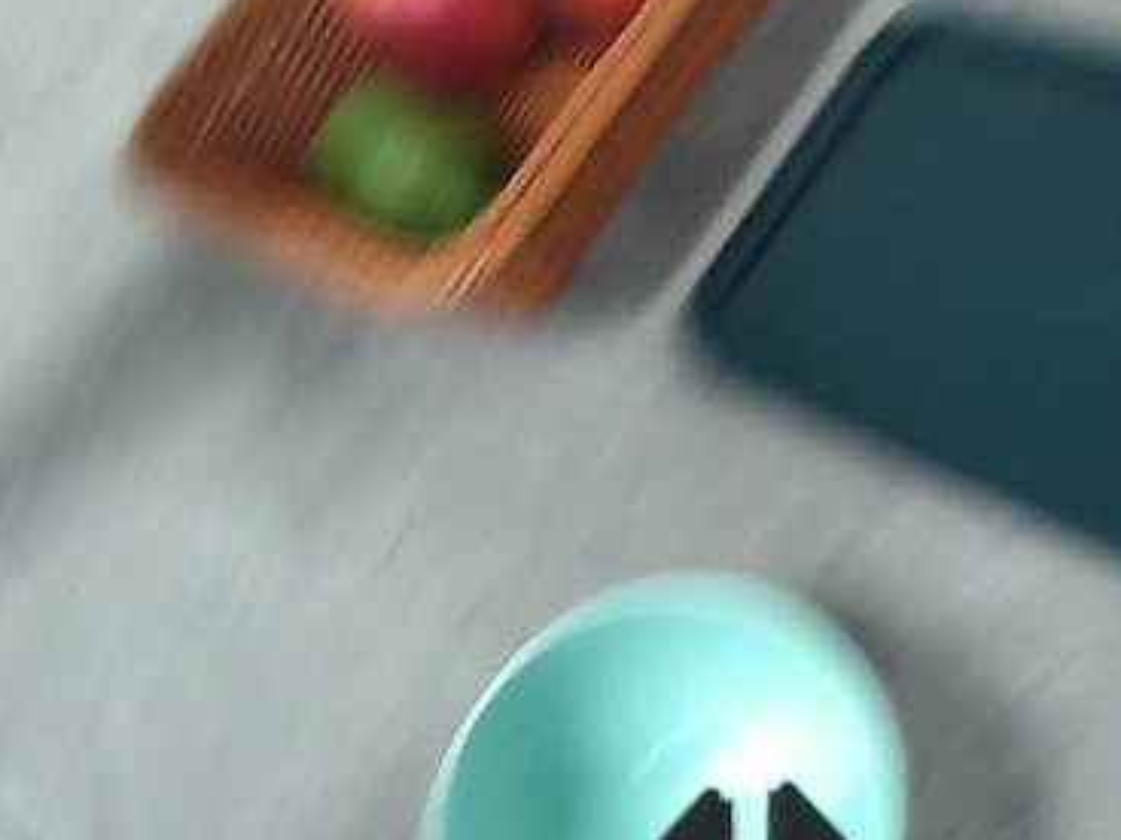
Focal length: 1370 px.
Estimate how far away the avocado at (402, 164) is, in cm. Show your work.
Actual size ≈ 5.0 cm
Edge pixels: (365, 216), (445, 105)
Size in pixels = √((445 − 365)² + (216 − 105)²) = 137 px
Depth = focal length × actual size ÷ size in pixels = 1370 × 5.0 ÷ 137 = 50.0 cm
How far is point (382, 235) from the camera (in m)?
0.491
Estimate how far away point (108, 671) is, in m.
0.479
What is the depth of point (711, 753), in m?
0.388
